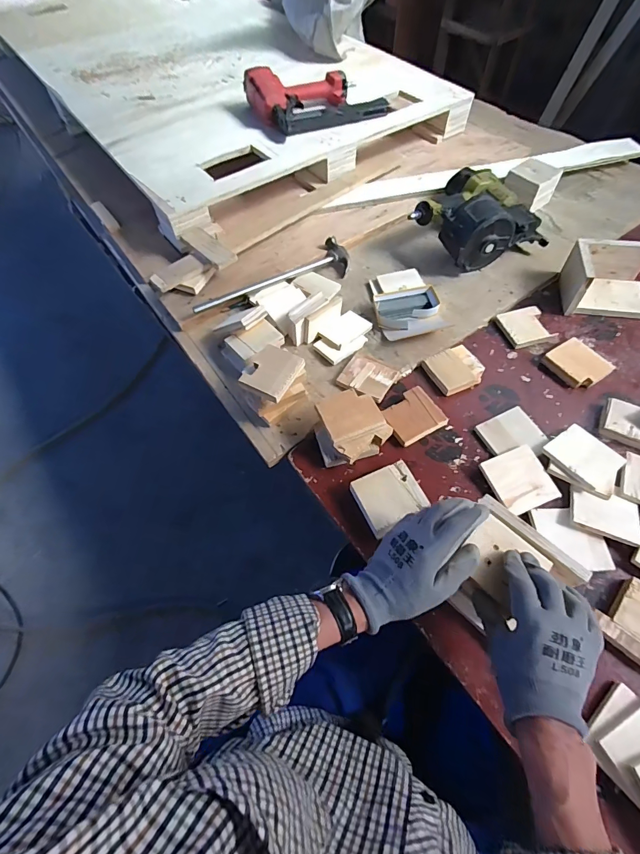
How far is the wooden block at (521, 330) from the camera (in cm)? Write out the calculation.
Edges: (493, 318), (556, 340)
Actual size across the line of sight ≈ 13.2 cm
Size in the image = √((556 − 493)² + (340 − 318)²) = 67 px
Focal length ≈ 390 px
Distance from the camera = focal length × actual size ÷ size in the image = 390 × 13.2 ÷ 67 = 76.8 cm
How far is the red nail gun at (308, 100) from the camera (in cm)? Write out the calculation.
Edges: (246, 99), (393, 108)
Actual size across the line of sight ≈ 36.8 cm
Size in the image = √((393 − 246)² + (108 − 99)²) = 147 px
Distance from the camera = focal length × actual size ÷ size in the image = 390 × 36.8 ÷ 147 = 97.6 cm
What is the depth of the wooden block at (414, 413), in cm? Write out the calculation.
Edges: (393, 435), (441, 409)
Actual size across the line of sight ≈ 9.4 cm
Size in the image = √((441 − 393)² + (435 − 409)²) = 55 px
Distance from the camera = focal length × actual size ÷ size in the image = 390 × 9.4 ÷ 55 = 66.7 cm
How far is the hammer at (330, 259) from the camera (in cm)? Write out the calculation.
Edges: (192, 308), (347, 270)
Actual size across the line of sight ≈ 34.7 cm
Size in the image = √((347 − 192)² + (308 − 270)²) = 160 px
Distance from the camera = focal length × actual size ÷ size in the image = 390 × 34.7 ÷ 160 = 84.6 cm
